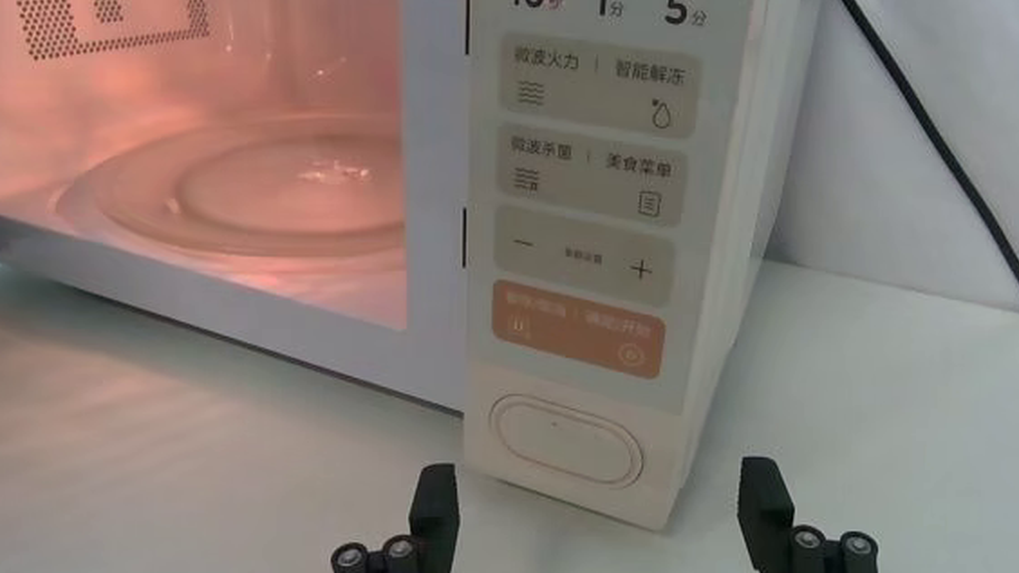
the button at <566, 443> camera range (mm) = 252
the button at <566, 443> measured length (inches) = 2.2
